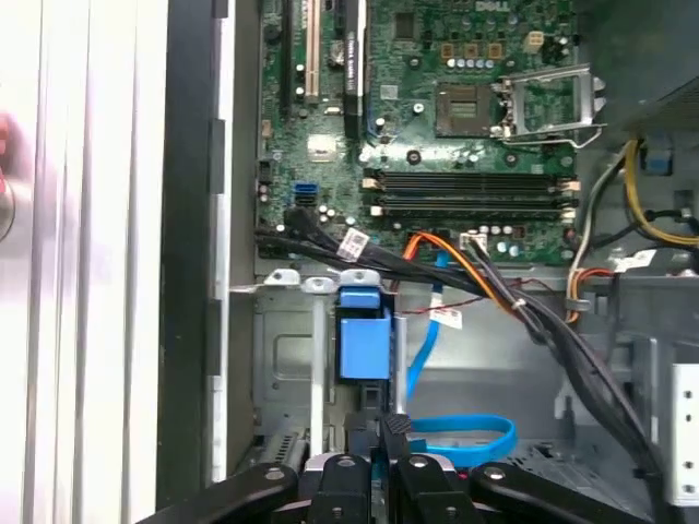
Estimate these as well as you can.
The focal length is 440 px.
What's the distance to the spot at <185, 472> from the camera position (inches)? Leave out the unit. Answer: 6.9
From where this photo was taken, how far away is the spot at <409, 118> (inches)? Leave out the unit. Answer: 13.2
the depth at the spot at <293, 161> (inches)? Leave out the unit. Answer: 13.2
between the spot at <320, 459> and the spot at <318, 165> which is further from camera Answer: spot at <318, 165>
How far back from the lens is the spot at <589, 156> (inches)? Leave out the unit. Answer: 13.5
